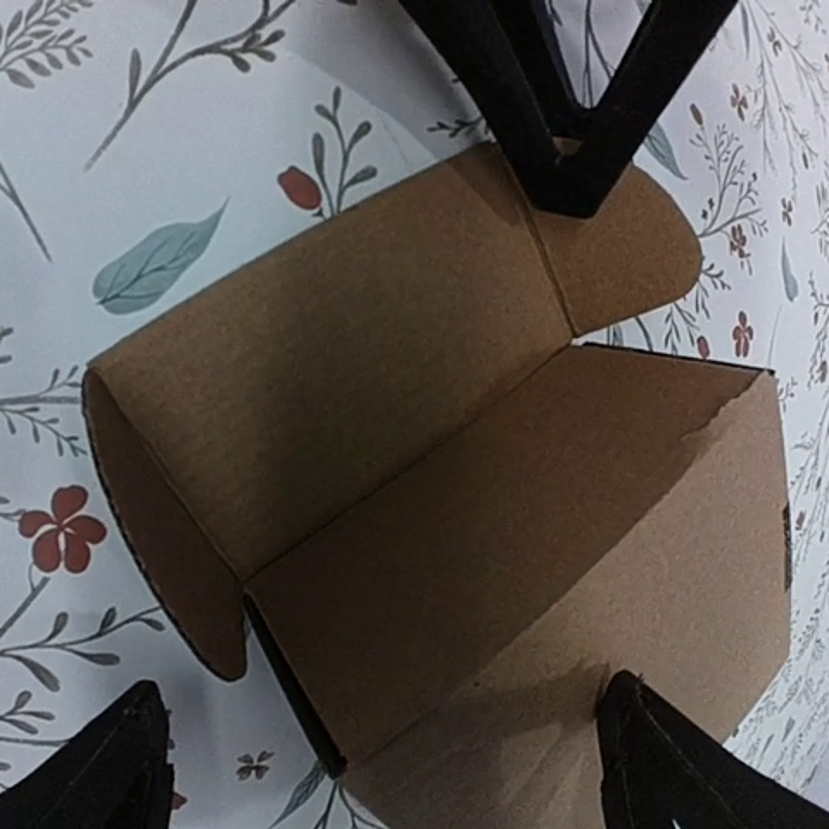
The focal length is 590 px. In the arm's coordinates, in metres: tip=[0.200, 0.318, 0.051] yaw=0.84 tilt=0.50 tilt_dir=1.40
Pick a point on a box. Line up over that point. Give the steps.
Box: pixel (467, 513)
Spot straight below the gripper: (383, 714)
Error right in the image ≈ 0.025 m
Error up in the image ≈ 0.029 m
Image right, in the arm's axes = (cos(yaw), sin(yaw)) = (cos(0.84), sin(0.84)) = (0.667, 0.745)
Image up, in the arm's axes = (-sin(yaw), cos(yaw)) = (-0.745, 0.667)
Move = error right * image right + error up * image up = 0.025 * (0.667, 0.745) + 0.029 * (-0.745, 0.667) = (-0.005, 0.038) m
Target = tip + move = (0.200, 0.318) + (-0.005, 0.038) = (0.195, 0.356) m
Length of the move = sqrt((-0.005)^2 + 0.038^2) = 0.038 m
Already lined up (within 0.02 m)? 0.038 >= 0.02, so no
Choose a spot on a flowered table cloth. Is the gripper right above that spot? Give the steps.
Flowered table cloth: pixel (52, 168)
Spot straight below the gripper: (383, 714)
Error right in the image ≈ -0.047 m
Error up in the image ≈ 0.099 m
Image right, in the arm's axes = (cos(yaw), sin(yaw)) = (cos(0.84), sin(0.84)) = (0.667, 0.745)
Image up, in the arm's axes = (-sin(yaw), cos(yaw)) = (-0.745, 0.667)
Move = error right * image right + error up * image up = -0.047 * (0.667, 0.745) + 0.099 * (-0.745, 0.667) = (-0.105, 0.031) m
Target = tip + move = (0.200, 0.318) + (-0.105, 0.031) = (0.095, 0.349) m
Length of the move = sqrt((-0.105)^2 + 0.031^2) = 0.109 m
Lined up (within 0.02 m)? 0.109 >= 0.02, so no
